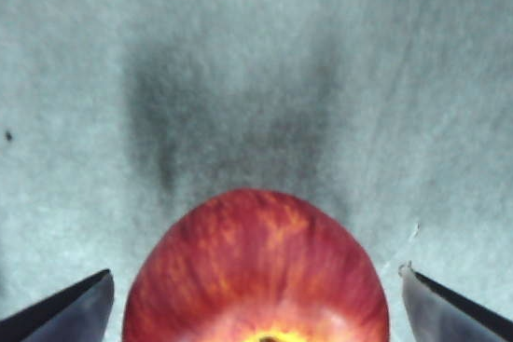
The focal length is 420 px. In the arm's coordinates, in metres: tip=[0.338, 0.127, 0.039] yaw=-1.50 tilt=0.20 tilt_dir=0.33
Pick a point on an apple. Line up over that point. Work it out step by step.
Apple: pixel (257, 294)
Going straight down, the gripper lands at: (263, 280)
Gap right in the image ≈ 0.000 m
Gap up in the image ≈ 0.011 m (measured parallel to the ground, though from here the point appears below the landing spot)
Image right, in the arm's axes = (cos(yaw), sin(yaw)) = (cos(-1.50), sin(-1.50)) = (0.071, -0.997)
Image up, in the arm's axes = (-sin(yaw), cos(yaw)) = (0.997, 0.071)
Move = gap right × image right + gap up × image up = 0.000 × (0.071, -0.997) + 0.011 × (0.997, 0.071) = (0.011, 0.001) m
New position = tip + move = (0.338, 0.127) + (0.011, 0.001) = (0.349, 0.128) m
Distance to move = √(0.011² + 0.001²) = 0.011 m
Lined up to begin with (within 0.02 m)? 0.011 < 0.02, so yes
